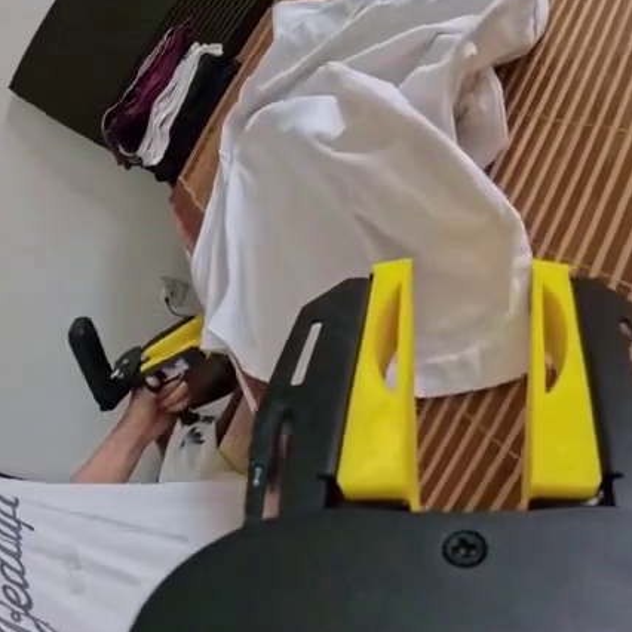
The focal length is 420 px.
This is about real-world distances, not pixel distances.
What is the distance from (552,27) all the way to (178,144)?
0.918 meters

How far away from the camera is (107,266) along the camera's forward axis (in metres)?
1.665

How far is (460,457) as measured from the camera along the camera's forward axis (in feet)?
0.716

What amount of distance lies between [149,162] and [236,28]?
684 millimetres

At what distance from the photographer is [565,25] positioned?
202 millimetres

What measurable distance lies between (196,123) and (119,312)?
1.073 m

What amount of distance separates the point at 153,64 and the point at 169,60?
45mm

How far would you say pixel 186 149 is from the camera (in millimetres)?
965

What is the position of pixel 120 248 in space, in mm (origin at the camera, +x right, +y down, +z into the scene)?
(-797, -226, 1652)

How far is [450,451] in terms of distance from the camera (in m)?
0.225

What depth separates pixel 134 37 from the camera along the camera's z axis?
3.971ft

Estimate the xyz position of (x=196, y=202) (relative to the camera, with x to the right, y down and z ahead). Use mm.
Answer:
(-234, -200, 785)

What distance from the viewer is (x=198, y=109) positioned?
3.069 feet

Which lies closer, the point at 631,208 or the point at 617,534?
the point at 617,534

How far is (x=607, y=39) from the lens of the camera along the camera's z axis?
17.4cm

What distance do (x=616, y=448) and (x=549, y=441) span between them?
1.2cm

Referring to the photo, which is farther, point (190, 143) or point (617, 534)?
point (190, 143)

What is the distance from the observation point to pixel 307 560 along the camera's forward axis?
0.054m

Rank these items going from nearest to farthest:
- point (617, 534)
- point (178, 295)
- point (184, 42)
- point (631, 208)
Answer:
point (617, 534)
point (631, 208)
point (184, 42)
point (178, 295)

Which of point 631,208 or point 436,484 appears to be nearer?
point 631,208

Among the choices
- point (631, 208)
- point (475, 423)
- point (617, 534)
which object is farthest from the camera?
point (475, 423)

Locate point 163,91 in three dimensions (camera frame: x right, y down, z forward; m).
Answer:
(-0.404, -0.501, 0.921)

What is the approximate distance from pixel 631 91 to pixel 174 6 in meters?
1.533
